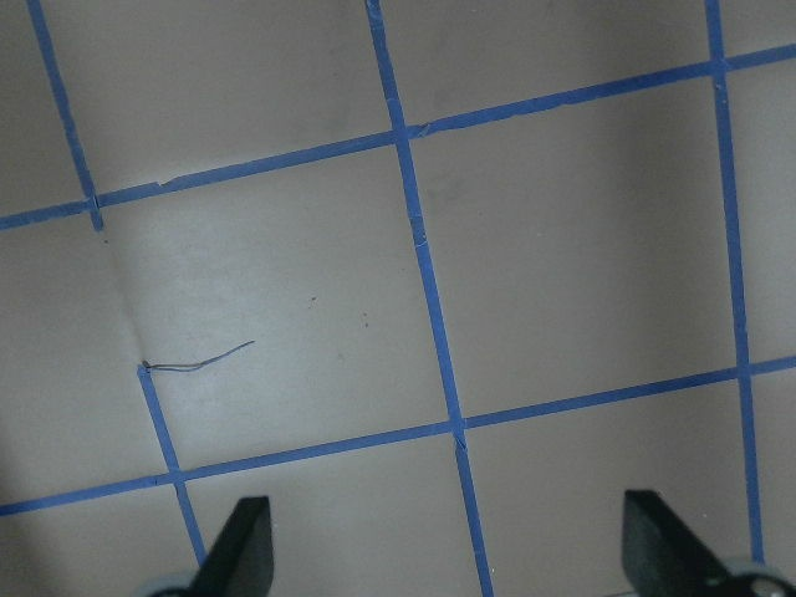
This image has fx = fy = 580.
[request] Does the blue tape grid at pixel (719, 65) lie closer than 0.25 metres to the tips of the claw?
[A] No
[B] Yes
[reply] A
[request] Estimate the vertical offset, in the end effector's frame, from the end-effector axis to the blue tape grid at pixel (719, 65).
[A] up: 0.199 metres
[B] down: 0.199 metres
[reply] A
